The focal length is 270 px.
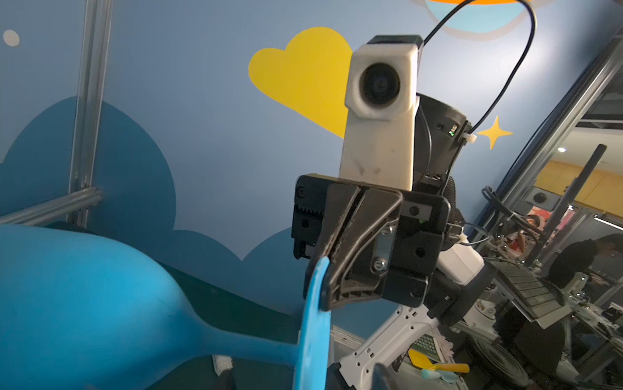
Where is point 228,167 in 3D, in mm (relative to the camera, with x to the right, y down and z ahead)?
(-220, -60, 701)

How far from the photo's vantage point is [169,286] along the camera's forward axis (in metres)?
0.12

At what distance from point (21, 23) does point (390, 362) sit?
2.821ft

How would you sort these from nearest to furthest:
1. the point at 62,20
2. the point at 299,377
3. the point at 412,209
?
the point at 299,377
the point at 412,209
the point at 62,20

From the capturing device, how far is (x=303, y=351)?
89 millimetres

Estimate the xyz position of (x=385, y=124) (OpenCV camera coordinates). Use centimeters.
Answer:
(4.4, -3.8, 16.8)

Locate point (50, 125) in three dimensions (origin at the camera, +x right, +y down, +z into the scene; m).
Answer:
(-0.575, -0.141, 0.590)

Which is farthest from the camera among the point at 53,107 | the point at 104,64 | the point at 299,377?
the point at 104,64

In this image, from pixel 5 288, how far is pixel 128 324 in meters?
0.05

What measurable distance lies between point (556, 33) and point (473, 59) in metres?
0.16

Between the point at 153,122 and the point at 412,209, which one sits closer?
the point at 412,209

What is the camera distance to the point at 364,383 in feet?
1.51

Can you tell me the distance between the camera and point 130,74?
2.127ft

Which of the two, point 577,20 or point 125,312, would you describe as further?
point 577,20

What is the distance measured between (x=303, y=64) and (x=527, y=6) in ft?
1.50

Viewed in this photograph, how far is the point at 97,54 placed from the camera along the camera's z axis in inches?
24.43

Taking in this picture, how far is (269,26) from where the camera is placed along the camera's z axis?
2.025 feet

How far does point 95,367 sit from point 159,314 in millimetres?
26

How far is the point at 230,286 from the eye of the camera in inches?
31.28

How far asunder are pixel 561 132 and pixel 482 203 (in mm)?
200

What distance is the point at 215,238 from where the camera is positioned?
0.75 m

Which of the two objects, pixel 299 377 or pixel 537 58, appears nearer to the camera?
pixel 299 377

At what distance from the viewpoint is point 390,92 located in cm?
15.8
